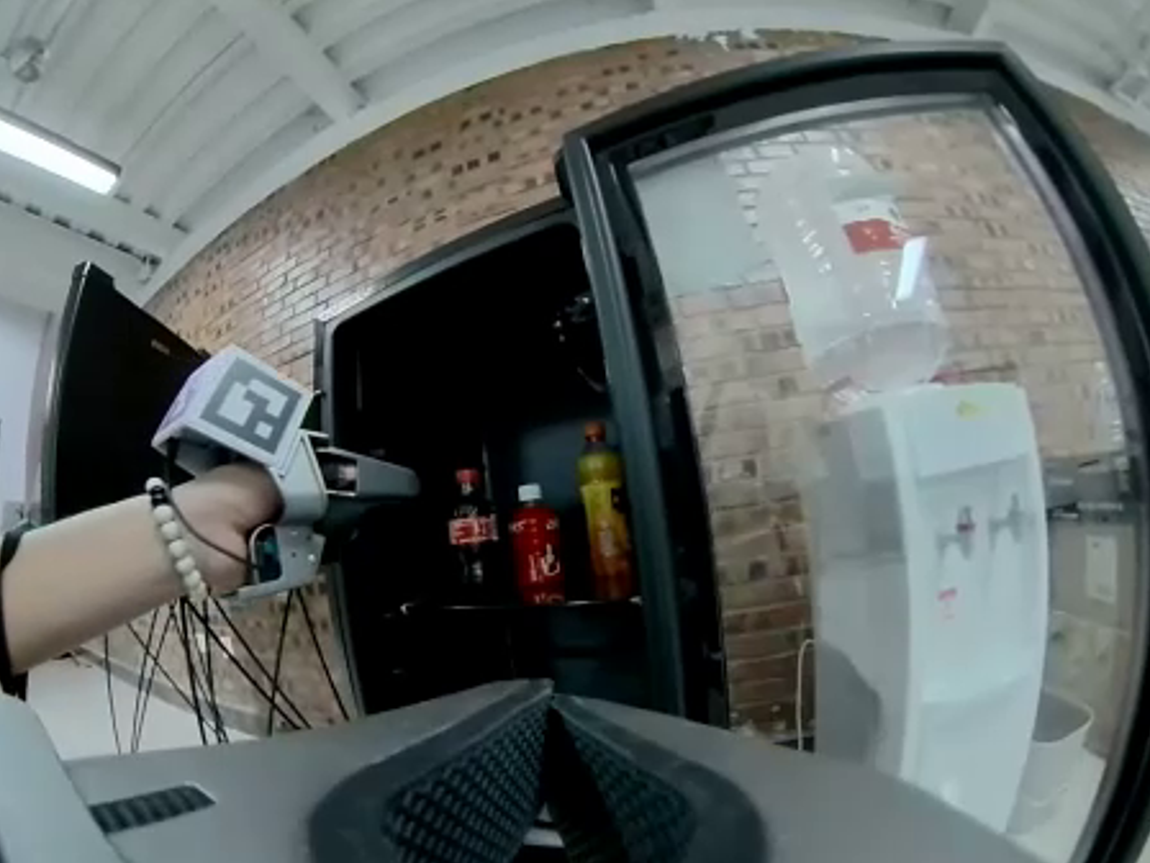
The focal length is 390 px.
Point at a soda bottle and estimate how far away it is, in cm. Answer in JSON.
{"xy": [540, 574], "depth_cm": 50.3}
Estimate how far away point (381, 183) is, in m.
1.149
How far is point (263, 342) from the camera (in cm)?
125.3
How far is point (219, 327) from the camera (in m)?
1.346
